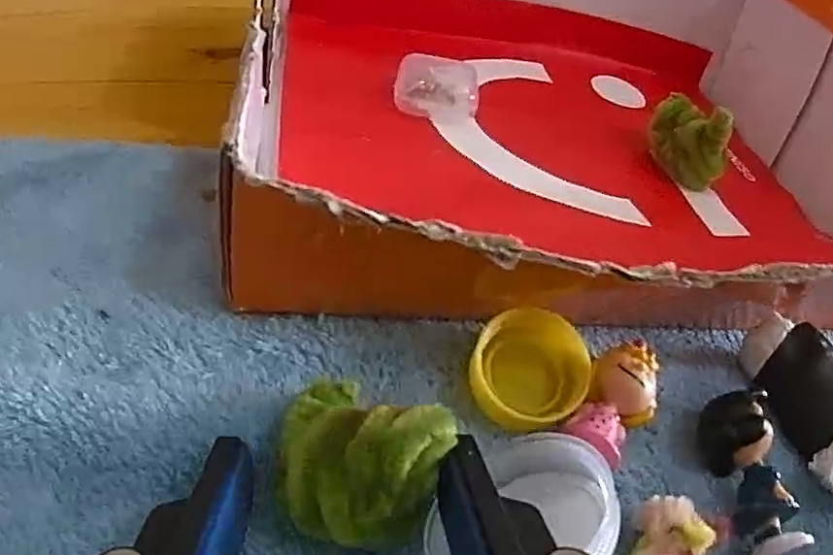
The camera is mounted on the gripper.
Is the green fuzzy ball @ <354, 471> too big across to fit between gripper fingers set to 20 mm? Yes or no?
yes
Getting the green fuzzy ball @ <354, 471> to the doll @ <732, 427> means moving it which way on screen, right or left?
right
